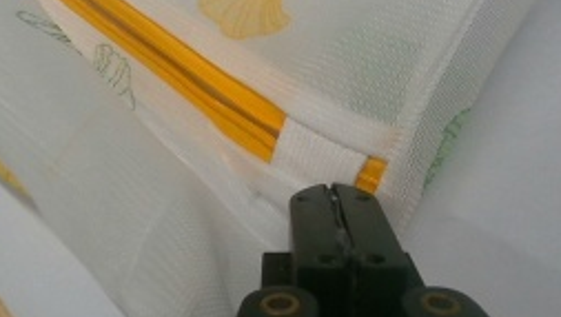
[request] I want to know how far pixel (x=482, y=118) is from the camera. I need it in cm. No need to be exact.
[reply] Roughly 10 cm.
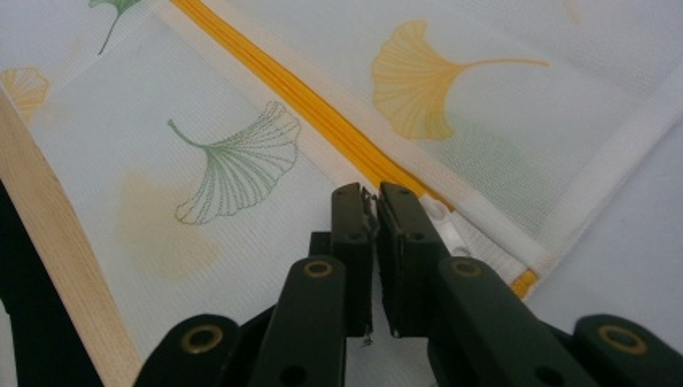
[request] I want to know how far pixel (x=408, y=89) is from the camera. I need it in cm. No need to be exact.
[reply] Roughly 13 cm.
